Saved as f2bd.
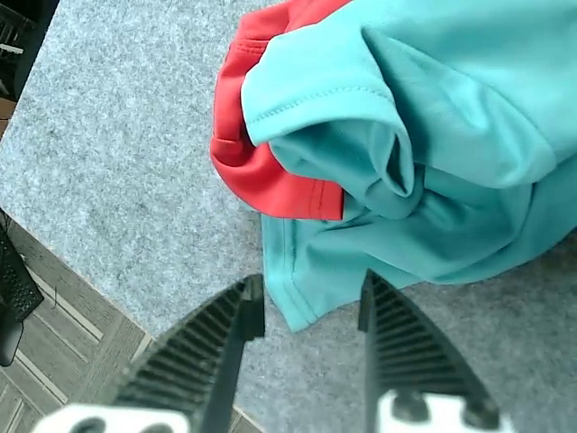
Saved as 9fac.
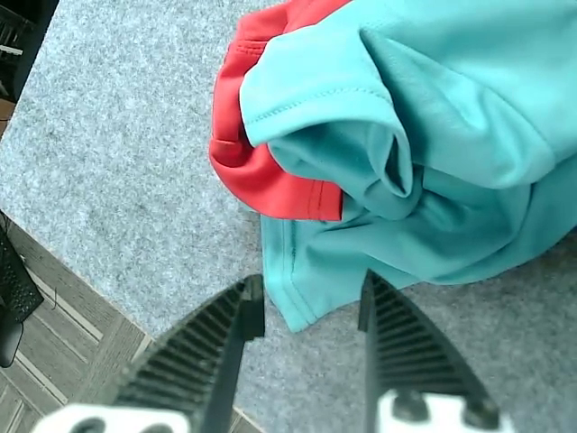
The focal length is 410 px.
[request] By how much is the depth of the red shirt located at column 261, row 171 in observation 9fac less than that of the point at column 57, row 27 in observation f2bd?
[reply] 11.0 centimeters
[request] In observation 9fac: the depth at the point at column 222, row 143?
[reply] around 21.6 centimeters
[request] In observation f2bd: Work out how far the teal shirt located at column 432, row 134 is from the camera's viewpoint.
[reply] around 15.5 centimeters
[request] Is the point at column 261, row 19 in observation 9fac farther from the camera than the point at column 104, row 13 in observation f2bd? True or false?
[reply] false
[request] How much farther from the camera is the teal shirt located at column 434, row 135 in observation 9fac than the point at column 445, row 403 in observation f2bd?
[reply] 7.8 centimeters
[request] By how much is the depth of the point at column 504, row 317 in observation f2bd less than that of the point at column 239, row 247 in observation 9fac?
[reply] 5.6 centimeters
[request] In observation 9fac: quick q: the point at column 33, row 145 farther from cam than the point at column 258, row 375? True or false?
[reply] true
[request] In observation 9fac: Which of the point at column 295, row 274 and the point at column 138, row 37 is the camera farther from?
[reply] the point at column 138, row 37
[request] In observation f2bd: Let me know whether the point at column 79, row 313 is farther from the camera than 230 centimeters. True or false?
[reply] false
